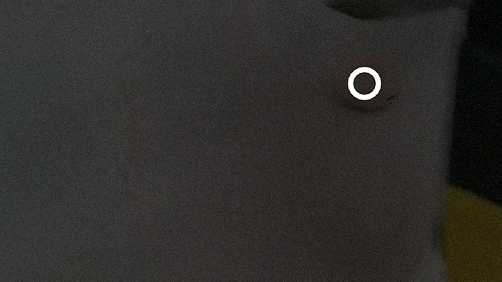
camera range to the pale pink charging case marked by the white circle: 342 millimeters
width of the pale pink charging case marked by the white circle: 49 millimeters
